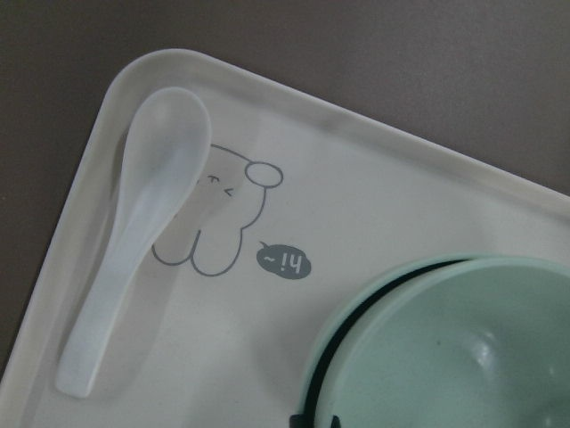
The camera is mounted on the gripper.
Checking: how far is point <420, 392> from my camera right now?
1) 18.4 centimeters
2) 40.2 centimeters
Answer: 1
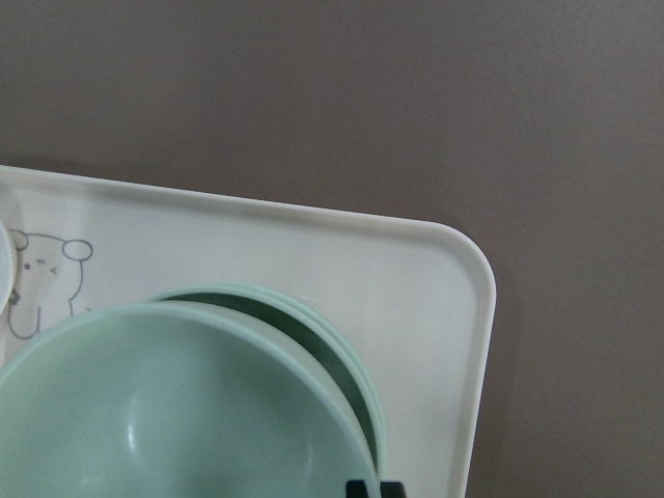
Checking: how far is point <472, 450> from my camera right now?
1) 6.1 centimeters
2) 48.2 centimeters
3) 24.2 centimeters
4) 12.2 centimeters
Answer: 3
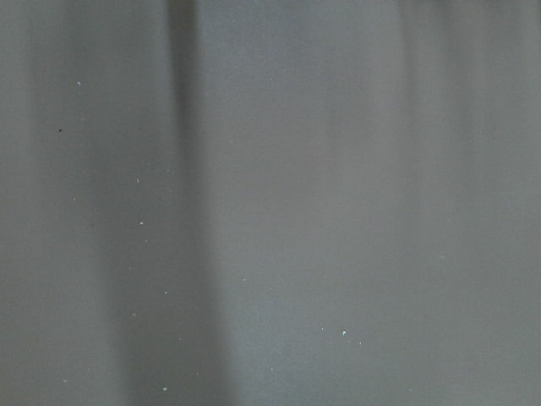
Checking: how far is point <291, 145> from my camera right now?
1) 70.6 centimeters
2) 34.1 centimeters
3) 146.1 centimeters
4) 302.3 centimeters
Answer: 2
